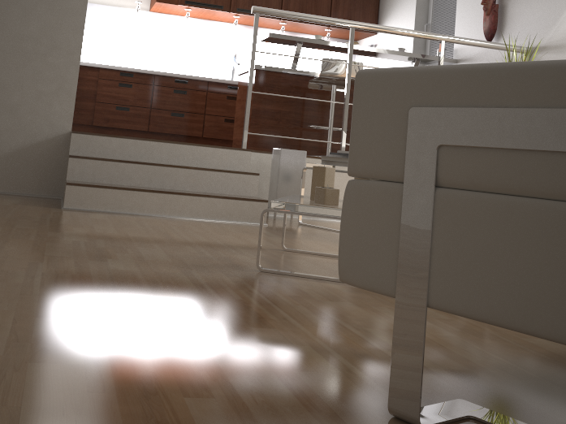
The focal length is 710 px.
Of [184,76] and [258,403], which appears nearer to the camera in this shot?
[258,403]

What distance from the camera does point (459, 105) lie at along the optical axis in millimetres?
1142

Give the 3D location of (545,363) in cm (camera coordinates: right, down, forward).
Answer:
(59, 33, 174)

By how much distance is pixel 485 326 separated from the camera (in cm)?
209

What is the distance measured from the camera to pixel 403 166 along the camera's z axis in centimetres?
122

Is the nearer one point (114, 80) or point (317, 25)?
point (114, 80)

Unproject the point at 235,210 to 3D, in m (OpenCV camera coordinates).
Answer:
(-0.28, -0.01, 4.34)

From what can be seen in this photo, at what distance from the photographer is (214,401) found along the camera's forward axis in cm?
121

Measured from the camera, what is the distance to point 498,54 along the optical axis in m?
6.14

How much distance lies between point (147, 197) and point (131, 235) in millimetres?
1017

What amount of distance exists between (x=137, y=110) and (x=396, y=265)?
269 inches

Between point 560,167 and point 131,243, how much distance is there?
2.18 m

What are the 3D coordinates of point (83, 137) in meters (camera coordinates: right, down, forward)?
(-1.28, -0.47, 4.50)

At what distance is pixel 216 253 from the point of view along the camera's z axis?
9.65ft

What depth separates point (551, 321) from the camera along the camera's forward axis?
104cm

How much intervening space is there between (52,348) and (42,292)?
0.51m

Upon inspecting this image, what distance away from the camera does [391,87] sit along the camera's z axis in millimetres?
1243

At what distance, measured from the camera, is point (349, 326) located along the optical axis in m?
1.89

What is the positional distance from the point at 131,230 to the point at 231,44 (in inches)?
222

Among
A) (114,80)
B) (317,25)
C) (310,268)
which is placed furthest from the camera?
(317,25)

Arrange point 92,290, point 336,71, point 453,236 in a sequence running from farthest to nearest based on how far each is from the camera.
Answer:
1. point 336,71
2. point 92,290
3. point 453,236

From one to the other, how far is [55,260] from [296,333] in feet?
3.22
